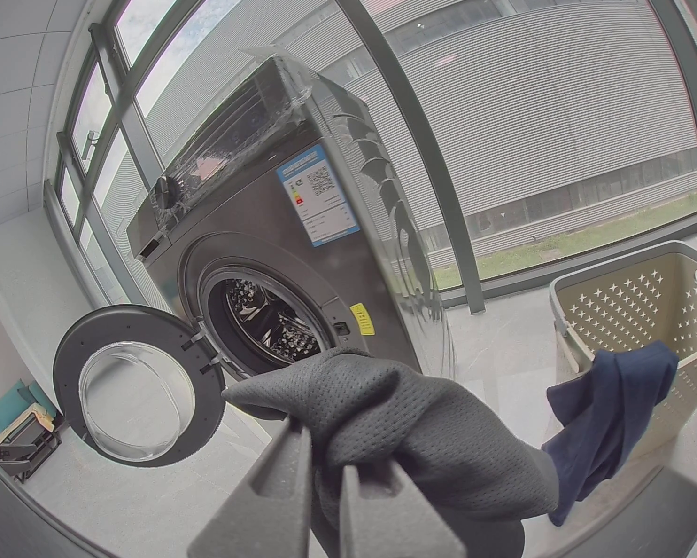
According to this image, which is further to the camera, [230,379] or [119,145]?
[119,145]

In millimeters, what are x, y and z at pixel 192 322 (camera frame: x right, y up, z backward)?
(-392, -112, -538)

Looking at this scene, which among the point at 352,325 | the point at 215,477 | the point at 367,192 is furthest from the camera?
the point at 215,477

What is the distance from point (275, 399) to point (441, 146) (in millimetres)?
1039

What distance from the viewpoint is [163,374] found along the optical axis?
0.440 meters

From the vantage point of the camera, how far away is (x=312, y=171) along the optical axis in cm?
26.6

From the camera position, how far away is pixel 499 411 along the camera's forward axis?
22.17 inches

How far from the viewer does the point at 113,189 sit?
150.3 centimetres

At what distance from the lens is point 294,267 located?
1.146 ft

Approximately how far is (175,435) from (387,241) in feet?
2.011

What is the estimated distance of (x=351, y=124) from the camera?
349mm

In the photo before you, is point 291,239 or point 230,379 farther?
point 230,379

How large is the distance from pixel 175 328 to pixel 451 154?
3.556 ft

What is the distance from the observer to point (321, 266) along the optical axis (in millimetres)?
326

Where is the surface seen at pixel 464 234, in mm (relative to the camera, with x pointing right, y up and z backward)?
(426, 161, -849)

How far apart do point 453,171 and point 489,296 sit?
54.3 centimetres

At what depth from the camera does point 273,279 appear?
0.378 m
